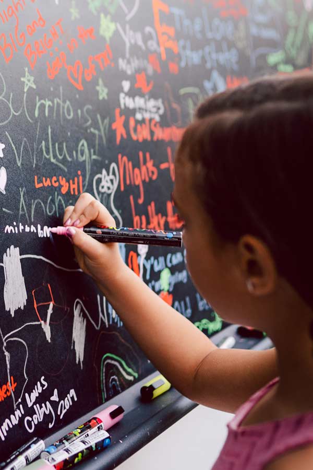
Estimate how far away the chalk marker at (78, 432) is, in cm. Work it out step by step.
Edge pixels: (44, 459), (123, 408)
Physical span across the line of sight ≈ 13.6 cm
Span in the image = √((123 − 44)² + (459 − 408)²) = 94 px
Focal length ≈ 530 px
Distance from the camera = focal length × physical span / span in the image = 530 × 13.6 / 94 = 76.7 cm
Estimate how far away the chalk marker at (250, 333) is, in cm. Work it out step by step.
Edge pixels: (236, 331), (265, 336)
Physical span across the line of sight ≈ 6.5 cm
Span in the image = √((265 − 236)² + (336 − 331)²) = 29 px
Distance from the camera = focal length × physical span / span in the image = 530 × 6.5 / 29 = 118.8 cm
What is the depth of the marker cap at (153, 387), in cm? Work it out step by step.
Edge pixels: (141, 399), (168, 381)
Physical span across the line of sight ≈ 5.5 cm
Span in the image = √((168 − 141)² + (399 − 381)²) = 32 px
Distance from the camera = focal length × physical span / span in the image = 530 × 5.5 / 32 = 91.1 cm
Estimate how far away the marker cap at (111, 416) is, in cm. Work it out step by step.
Edge pixels: (101, 422), (123, 408)
Physical span across the line of sight ≈ 3.9 cm
Span in the image = √((123 − 101)² + (422 − 408)²) = 26 px
Distance from the camera = focal length × physical span / span in the image = 530 × 3.9 / 26 = 79.5 cm
